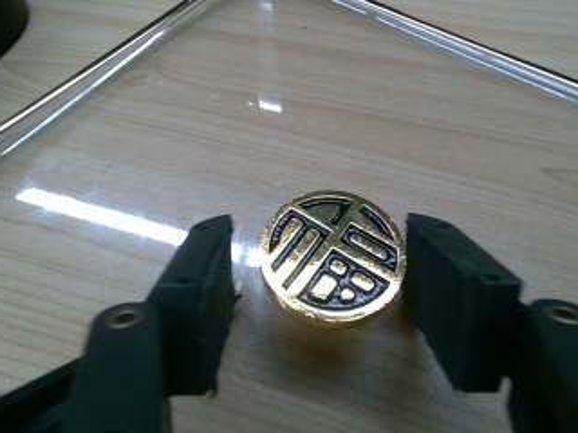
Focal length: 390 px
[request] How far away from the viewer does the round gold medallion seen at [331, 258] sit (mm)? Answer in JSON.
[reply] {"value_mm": 82}
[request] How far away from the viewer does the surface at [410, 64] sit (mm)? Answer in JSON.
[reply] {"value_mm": 165}
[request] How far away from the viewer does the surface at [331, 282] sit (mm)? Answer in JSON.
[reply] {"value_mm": 83}
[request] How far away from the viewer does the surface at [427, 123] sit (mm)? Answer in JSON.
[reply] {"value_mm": 148}
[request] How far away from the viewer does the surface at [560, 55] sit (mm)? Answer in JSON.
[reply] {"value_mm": 167}
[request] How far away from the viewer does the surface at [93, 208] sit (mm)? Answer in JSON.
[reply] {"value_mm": 129}
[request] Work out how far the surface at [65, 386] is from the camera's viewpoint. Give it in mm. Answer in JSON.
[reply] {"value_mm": 60}
